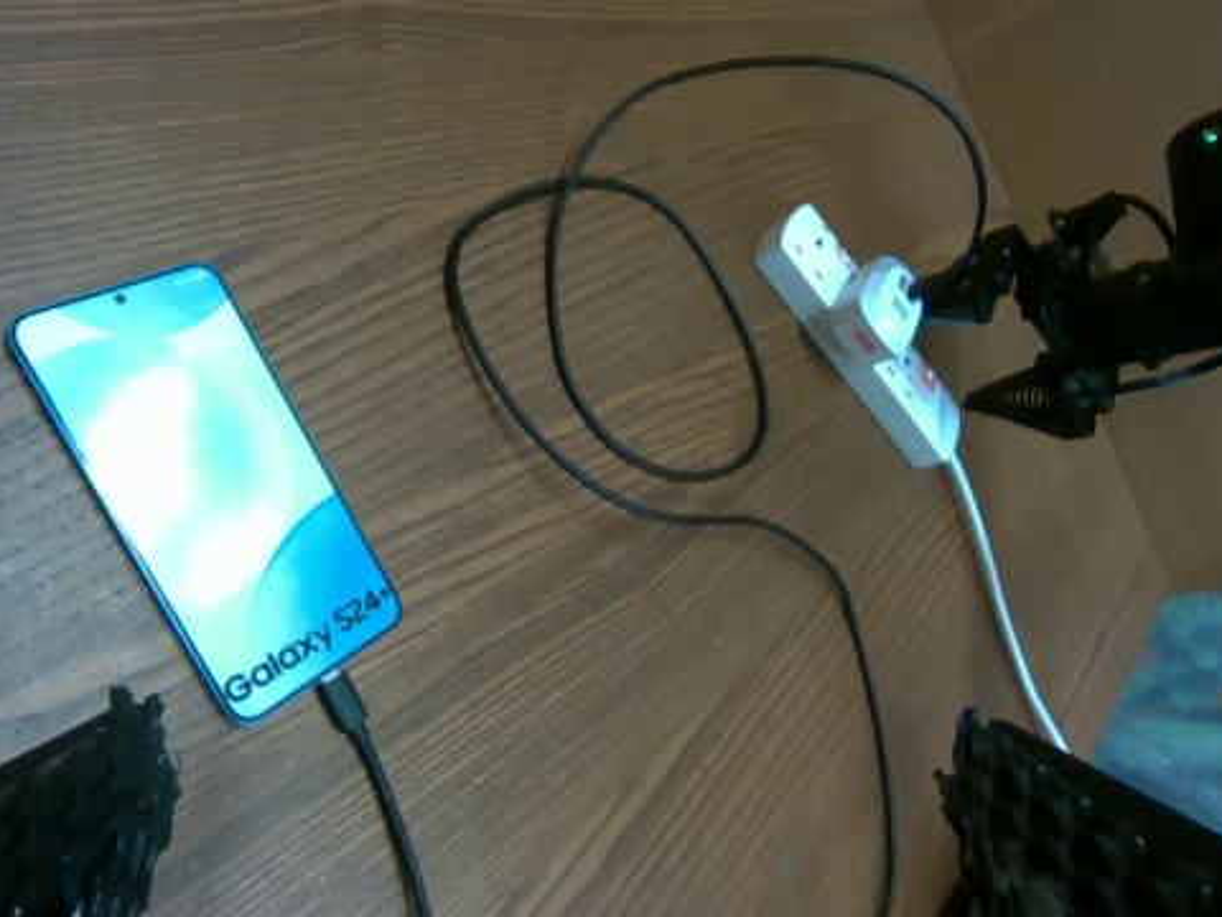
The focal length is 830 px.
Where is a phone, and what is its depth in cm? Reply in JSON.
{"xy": [143, 360], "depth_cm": 28.9}
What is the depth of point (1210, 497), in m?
0.807
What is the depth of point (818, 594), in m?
0.500
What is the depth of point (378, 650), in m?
0.326
